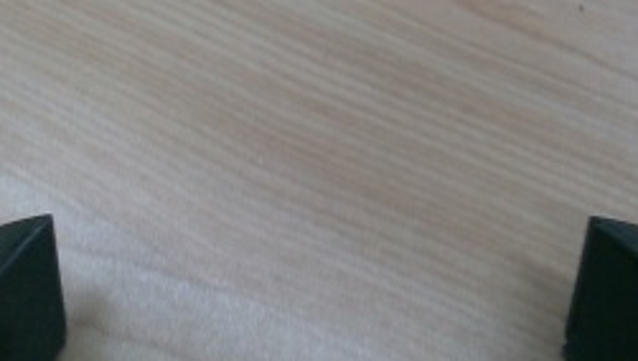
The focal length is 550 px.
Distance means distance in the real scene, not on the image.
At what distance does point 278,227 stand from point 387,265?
22 mm

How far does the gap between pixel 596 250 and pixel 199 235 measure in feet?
0.217

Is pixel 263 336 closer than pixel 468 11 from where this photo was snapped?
Yes

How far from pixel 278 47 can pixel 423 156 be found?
4.2cm

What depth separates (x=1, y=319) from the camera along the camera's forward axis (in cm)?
6.4

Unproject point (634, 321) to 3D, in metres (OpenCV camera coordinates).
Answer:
(0.041, 0.018, 0.075)

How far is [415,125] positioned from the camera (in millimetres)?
121

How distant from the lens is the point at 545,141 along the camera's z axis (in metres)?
0.121

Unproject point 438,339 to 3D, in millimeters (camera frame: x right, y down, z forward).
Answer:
(21, 28, 98)

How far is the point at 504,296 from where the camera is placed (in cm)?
10.3

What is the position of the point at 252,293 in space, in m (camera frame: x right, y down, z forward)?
(-0.012, 0.021, 0.099)

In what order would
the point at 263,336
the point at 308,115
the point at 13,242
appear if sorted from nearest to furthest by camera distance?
the point at 13,242 → the point at 263,336 → the point at 308,115

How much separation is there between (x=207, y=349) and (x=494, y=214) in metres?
0.061

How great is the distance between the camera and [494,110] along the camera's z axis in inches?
4.89

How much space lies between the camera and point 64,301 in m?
0.096

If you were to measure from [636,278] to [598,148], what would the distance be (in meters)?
0.054

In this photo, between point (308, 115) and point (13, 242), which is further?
point (308, 115)

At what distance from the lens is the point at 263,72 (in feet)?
0.410

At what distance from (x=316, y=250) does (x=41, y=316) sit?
0.163 ft

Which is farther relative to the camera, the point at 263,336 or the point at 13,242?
the point at 263,336

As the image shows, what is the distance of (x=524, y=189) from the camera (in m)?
0.115

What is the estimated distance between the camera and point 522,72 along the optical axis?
13.0cm

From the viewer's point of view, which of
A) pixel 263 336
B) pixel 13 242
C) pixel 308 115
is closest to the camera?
pixel 13 242
